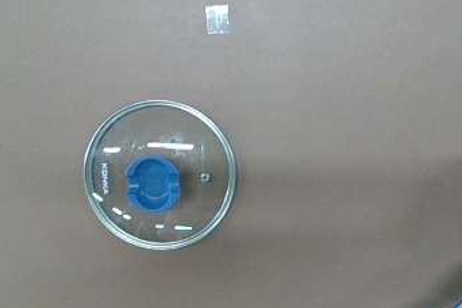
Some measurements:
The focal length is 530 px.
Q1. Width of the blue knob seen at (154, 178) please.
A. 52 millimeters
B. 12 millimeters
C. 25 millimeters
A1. A.

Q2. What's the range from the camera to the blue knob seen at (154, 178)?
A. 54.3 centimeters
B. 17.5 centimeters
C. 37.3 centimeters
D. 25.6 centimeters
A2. A.

